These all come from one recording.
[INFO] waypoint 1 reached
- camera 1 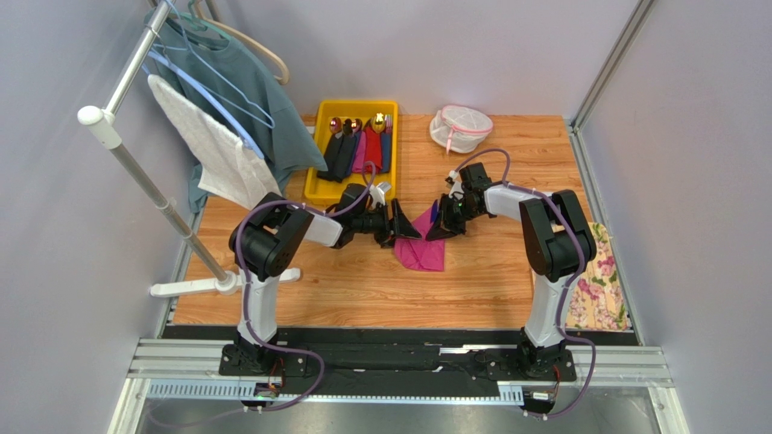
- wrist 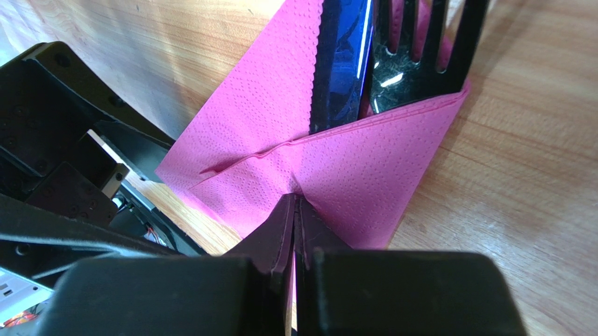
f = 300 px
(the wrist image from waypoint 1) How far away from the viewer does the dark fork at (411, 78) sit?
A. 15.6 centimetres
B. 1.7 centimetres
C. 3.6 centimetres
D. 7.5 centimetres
D.

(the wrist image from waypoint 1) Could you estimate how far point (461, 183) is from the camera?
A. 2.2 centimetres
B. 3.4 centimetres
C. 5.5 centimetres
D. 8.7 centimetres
D.

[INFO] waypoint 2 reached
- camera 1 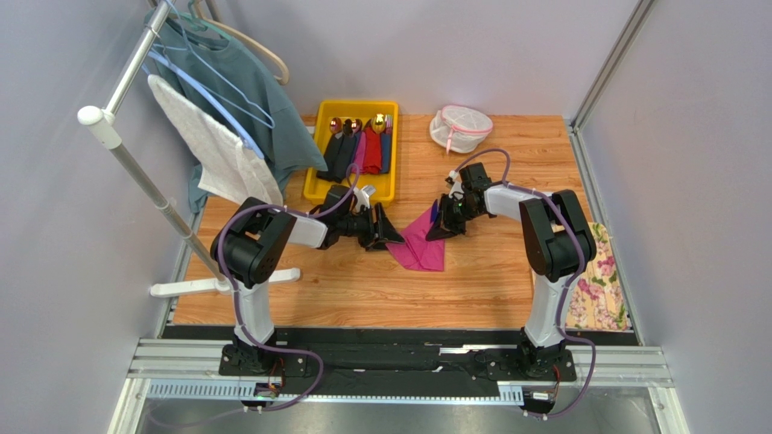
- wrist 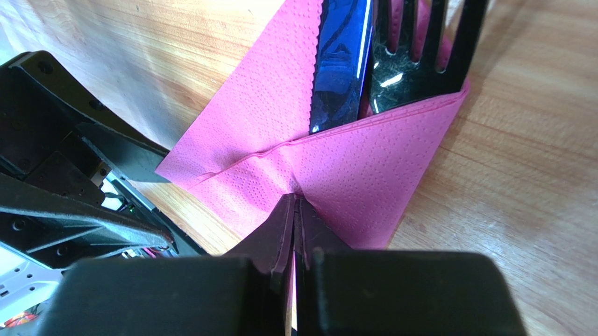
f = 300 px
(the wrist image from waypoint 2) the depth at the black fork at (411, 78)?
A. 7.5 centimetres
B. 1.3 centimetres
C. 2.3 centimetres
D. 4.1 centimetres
A.

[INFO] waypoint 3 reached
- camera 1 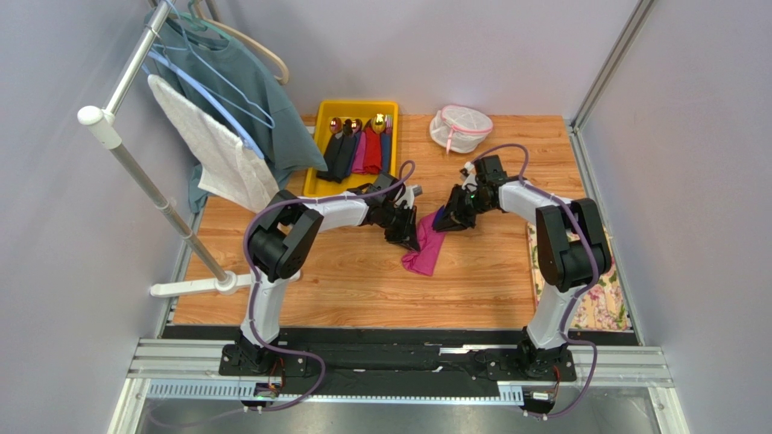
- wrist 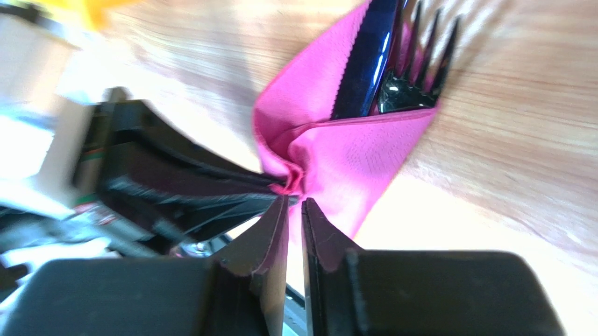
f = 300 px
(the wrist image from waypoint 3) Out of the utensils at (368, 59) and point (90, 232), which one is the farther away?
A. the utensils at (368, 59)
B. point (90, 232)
B.

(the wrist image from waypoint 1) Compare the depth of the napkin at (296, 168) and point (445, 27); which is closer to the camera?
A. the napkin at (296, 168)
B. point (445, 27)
B.

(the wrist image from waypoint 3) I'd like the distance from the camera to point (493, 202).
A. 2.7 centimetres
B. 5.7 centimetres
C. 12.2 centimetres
C.

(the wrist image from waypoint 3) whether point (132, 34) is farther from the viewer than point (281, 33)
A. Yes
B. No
A.

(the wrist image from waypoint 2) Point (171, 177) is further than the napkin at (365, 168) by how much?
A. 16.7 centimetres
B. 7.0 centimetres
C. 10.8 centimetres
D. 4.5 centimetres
C.

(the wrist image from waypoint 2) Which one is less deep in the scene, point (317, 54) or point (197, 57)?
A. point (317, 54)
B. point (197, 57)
A.

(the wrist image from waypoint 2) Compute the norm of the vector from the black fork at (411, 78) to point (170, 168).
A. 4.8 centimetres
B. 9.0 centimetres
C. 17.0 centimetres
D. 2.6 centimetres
C.

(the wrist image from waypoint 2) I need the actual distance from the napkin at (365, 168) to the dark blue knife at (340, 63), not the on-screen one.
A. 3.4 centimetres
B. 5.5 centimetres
A.

